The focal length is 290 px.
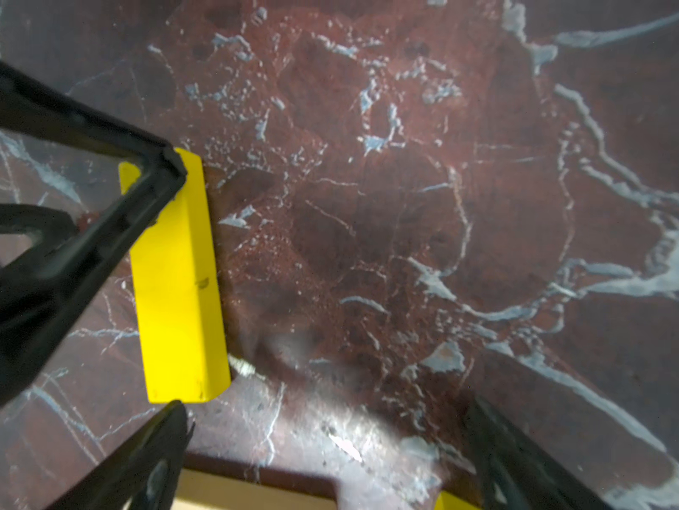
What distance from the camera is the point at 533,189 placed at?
0.09 m

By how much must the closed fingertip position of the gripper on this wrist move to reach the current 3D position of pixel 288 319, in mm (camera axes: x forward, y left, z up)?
(17, 16, 25)

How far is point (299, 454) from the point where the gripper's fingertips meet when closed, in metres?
0.03

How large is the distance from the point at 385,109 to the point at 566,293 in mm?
82

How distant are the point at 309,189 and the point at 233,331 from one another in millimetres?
64

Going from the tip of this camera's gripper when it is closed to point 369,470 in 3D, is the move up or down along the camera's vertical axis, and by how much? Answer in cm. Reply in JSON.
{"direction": "down", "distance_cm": 2.6}

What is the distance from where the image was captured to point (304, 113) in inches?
4.28

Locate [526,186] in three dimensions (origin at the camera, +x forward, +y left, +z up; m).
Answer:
(0.095, -0.060, 0.020)

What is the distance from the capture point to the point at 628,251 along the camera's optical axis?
3.55 inches

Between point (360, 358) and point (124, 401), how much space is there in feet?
0.38

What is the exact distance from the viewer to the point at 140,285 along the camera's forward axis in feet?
0.36

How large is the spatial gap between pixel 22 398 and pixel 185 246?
14.3 centimetres

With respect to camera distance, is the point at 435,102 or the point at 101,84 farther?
the point at 101,84

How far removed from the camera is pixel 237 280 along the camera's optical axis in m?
0.12

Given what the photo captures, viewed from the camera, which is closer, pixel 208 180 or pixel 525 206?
pixel 525 206

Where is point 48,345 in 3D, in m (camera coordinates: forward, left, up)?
(0.050, 0.054, -0.016)

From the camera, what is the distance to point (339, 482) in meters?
0.11

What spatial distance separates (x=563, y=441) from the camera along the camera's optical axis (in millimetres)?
96

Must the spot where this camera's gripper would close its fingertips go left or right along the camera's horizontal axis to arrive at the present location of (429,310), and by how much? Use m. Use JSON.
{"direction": "right", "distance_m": 0.036}

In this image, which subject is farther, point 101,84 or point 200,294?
point 101,84

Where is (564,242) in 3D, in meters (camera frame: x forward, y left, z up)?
(0.093, -0.070, 0.004)

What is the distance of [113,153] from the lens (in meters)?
0.08

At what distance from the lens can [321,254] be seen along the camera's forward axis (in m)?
0.11

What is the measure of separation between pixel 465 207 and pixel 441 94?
0.04m

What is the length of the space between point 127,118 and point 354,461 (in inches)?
6.63
